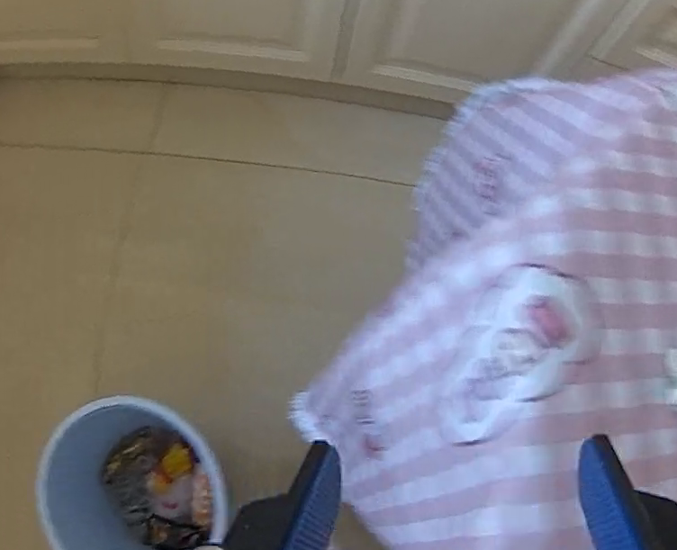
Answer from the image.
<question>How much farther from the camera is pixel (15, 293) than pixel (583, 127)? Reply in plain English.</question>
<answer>Just about 56.8 cm.</answer>
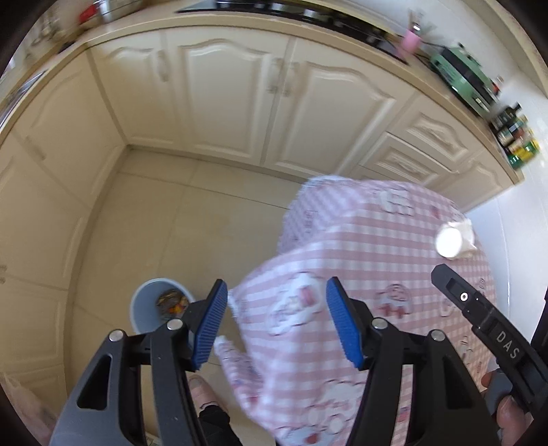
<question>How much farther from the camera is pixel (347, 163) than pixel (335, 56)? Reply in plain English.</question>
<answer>Just about 42.7 cm.</answer>
